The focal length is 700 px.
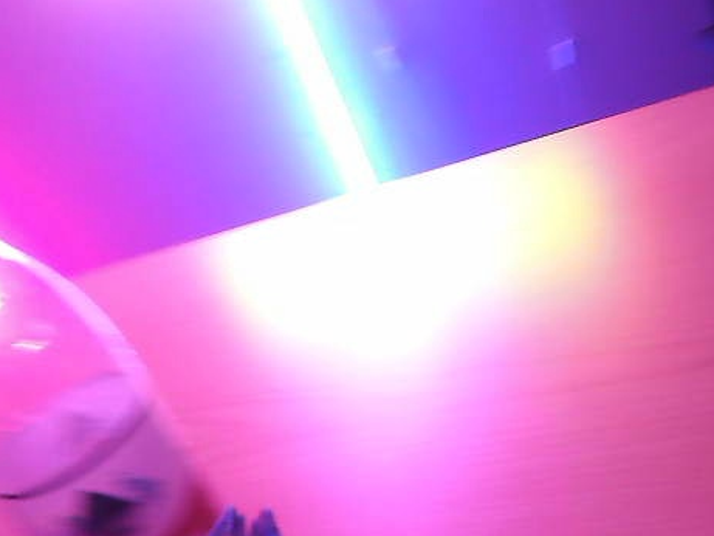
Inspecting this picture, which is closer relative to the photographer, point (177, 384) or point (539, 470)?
point (539, 470)

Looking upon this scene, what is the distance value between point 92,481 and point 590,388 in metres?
0.246

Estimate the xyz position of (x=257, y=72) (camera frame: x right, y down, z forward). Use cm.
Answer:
(-28.0, -55.3, 197.5)

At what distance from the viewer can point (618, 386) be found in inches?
14.06

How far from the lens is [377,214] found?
0.700 meters

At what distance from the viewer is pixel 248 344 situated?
55.7 cm

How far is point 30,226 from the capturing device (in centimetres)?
237.3

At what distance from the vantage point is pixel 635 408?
0.340 m

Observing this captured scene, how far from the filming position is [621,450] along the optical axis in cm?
32.1

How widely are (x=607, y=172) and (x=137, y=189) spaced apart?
1.872m

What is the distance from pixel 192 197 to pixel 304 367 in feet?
5.902

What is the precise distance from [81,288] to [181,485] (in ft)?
2.329

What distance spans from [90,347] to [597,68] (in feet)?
5.949

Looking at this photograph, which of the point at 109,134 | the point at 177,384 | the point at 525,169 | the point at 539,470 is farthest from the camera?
the point at 109,134

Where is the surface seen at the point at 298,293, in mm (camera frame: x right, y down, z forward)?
(-51, 22, 607)

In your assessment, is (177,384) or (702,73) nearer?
(177,384)

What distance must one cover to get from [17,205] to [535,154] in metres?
2.122

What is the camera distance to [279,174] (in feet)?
6.960

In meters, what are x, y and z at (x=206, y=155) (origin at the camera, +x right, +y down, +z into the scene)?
(-0.458, -0.343, 2.124)

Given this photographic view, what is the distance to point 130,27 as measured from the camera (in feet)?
6.454

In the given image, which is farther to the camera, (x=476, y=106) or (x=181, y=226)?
(x=181, y=226)

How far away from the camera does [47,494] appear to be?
8.78 inches

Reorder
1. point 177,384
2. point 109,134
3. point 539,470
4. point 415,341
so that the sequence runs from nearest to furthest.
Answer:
point 539,470 → point 415,341 → point 177,384 → point 109,134
